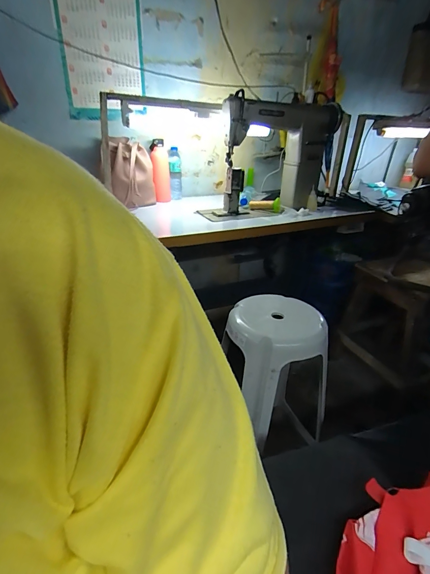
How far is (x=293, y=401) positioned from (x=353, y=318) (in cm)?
55.3

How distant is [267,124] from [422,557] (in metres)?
1.240

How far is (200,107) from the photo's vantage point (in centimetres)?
118.7

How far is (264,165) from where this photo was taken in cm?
161.4

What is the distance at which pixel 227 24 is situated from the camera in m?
1.540

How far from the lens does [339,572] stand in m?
0.392

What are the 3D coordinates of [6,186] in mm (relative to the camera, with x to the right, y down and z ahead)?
(-67, -32, 103)

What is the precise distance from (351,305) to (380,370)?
1.053ft

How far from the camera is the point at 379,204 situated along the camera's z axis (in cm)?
147.1

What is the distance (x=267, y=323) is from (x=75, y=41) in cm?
131.5

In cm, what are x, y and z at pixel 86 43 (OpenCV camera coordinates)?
(-50.5, -95.7, 125.2)

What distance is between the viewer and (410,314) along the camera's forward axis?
3.837 ft

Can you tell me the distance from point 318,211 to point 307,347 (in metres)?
0.746

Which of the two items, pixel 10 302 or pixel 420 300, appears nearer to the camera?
pixel 10 302

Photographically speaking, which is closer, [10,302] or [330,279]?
[10,302]

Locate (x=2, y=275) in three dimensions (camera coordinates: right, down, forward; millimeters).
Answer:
(-64, -3, 96)

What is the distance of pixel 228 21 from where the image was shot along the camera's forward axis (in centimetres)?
156.2

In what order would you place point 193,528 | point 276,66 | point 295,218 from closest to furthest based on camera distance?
point 193,528 → point 295,218 → point 276,66

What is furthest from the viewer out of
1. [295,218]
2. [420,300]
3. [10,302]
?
[295,218]

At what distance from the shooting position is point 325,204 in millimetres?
1444

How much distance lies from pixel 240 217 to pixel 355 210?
19.31 inches

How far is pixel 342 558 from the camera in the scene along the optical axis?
1.323 feet

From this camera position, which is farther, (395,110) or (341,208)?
(395,110)
